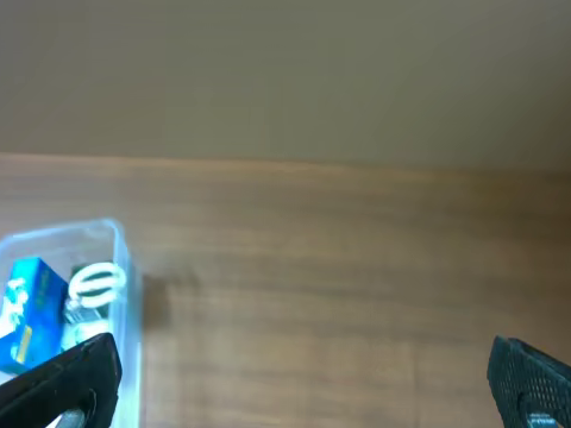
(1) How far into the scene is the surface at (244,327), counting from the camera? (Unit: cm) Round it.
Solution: About 46 centimetres
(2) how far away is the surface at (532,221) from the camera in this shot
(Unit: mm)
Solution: About 525 millimetres
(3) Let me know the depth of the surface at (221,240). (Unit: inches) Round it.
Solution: About 21 inches
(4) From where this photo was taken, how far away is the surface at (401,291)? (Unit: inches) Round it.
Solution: About 19 inches
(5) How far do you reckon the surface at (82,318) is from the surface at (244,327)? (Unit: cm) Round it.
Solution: About 17 centimetres
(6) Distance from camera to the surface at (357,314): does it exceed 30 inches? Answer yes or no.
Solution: No
